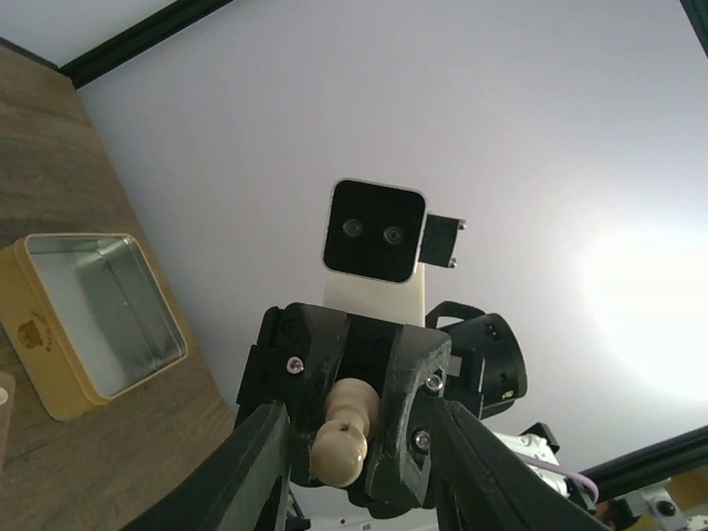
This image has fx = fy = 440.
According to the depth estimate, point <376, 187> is 188 mm from the camera.
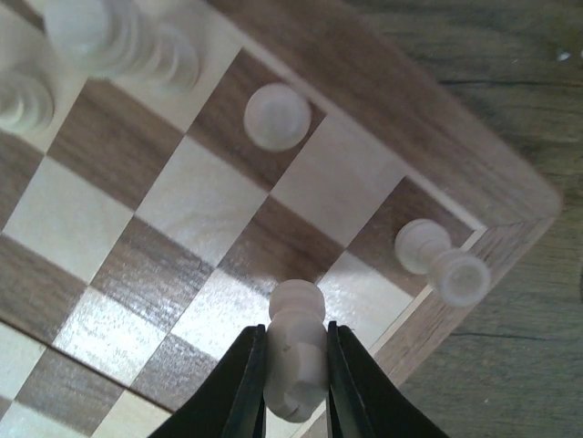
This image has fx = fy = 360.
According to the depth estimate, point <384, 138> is 107 mm from the camera.
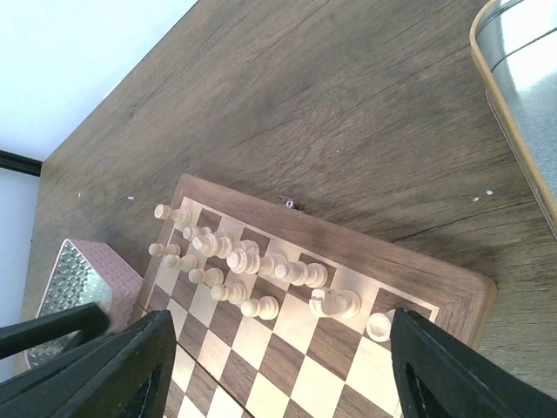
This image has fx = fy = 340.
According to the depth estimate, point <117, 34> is 538 mm from the camera.
